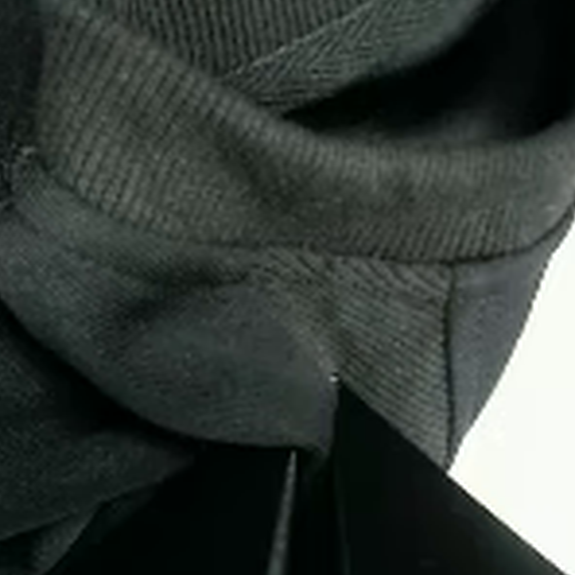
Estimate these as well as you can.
Query: Please estimate how far the point at (503,487) lies from the point at (475,479). (in cm)
Result: The distance separating the point at (503,487) and the point at (475,479) is roughly 0.9 cm.
Query: what depth is the point at (561,448) at
(in cm)
Result: The point at (561,448) lies at roughly 25.7 cm from the camera.
Query: is the camera less than 14 cm away from the point at (503,503)
Answer yes or no.
Result: No.
Query: how far away is the point at (503,487) from the camera in this shot
(in cm)
Result: The point at (503,487) lies at roughly 25.3 cm from the camera.
Query: I'd like the distance from the camera to the point at (545,355). (in cm)
Result: From the lens, the point at (545,355) is about 24.8 cm away.
Query: What's the distance between the point at (545,355) and the point at (534,347)? (in cm)
Result: The direct distance between the point at (545,355) and the point at (534,347) works out to 0.5 cm.
Query: How far back from the lens is the point at (475,479)? (in cm)
Result: The z-distance from the camera to the point at (475,479) is 25.0 cm.
